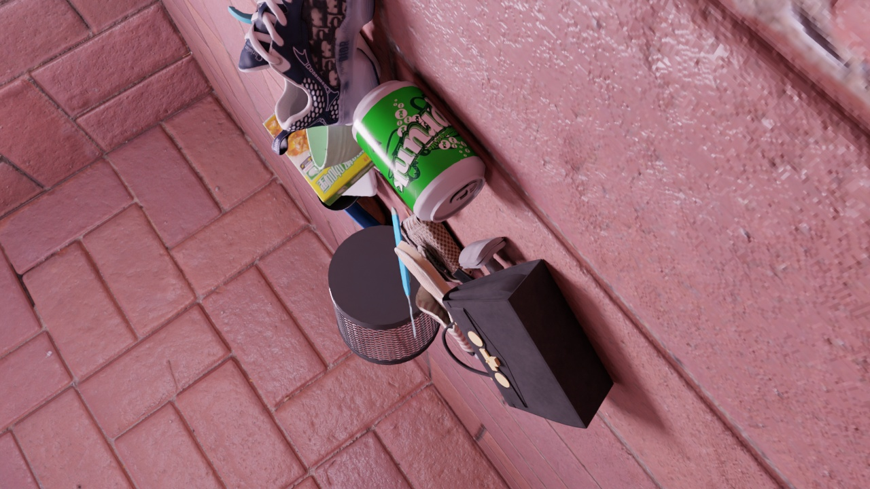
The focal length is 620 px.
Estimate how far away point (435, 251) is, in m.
0.969
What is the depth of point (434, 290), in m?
0.970
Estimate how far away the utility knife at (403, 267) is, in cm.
102.4
